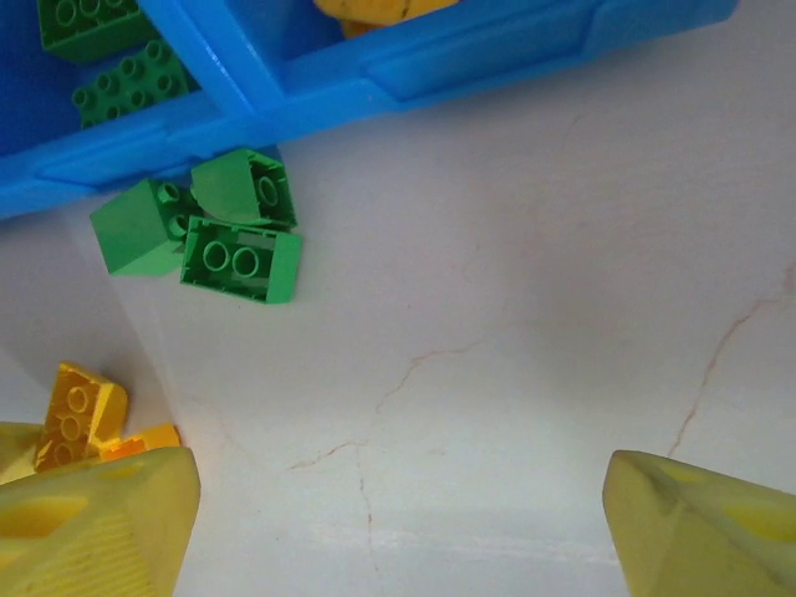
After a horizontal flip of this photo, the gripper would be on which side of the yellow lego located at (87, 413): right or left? left
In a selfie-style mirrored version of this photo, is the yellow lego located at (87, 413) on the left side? no
